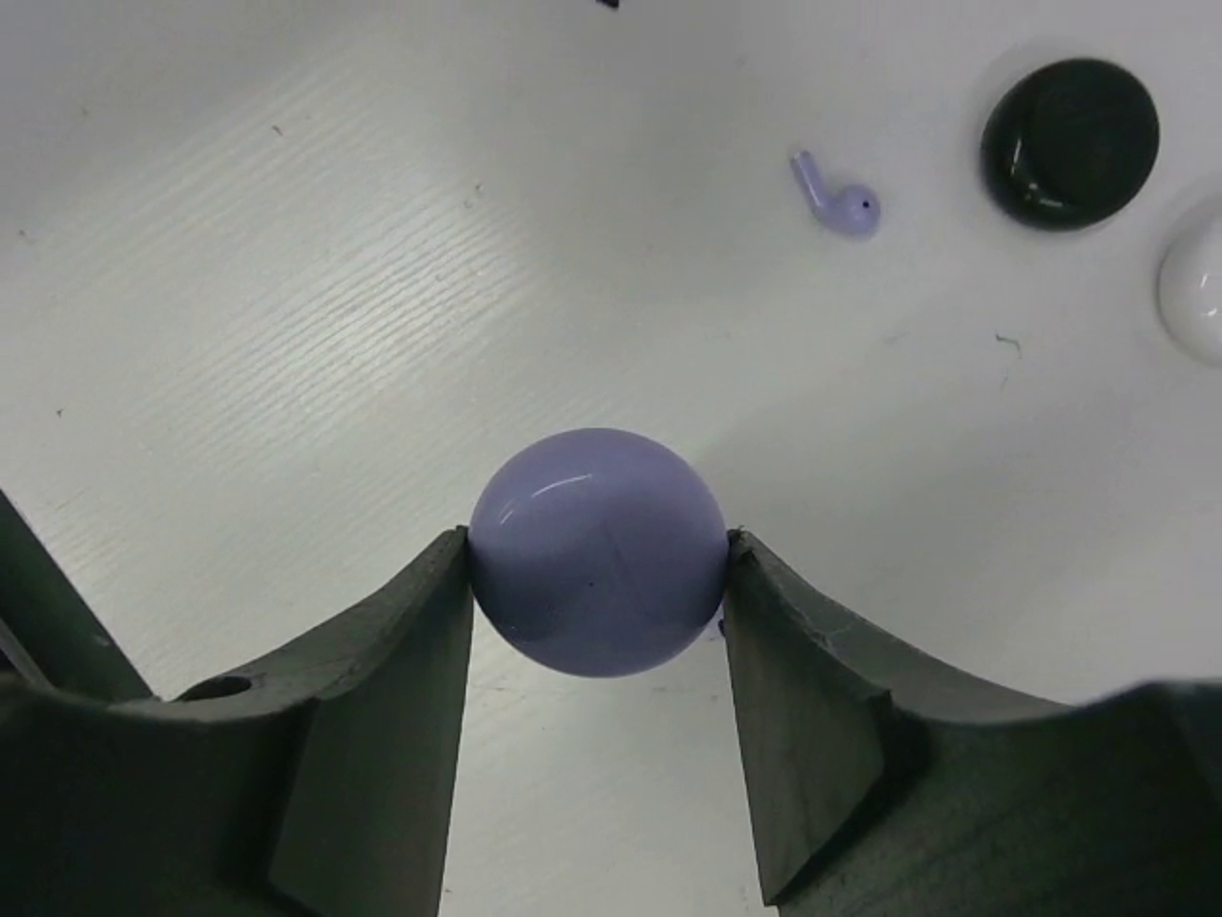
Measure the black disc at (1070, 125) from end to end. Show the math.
True size ≈ 4.8 cm
Edge pixels: (1070, 60), (1070, 228)
Size in pixels = 228 - 60 = 168 px
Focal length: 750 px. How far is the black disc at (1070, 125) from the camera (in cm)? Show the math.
Depth = focal length · true size / size in pixels = 750 · 4.8 / 168 = 21.4 cm
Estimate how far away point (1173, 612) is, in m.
0.247
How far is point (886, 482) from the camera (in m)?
0.244
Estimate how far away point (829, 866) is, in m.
0.081
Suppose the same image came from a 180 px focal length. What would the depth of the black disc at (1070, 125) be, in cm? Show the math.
Depth = focal length · true size / size in pixels = 180 · 4.8 / 168 = 5.1 cm
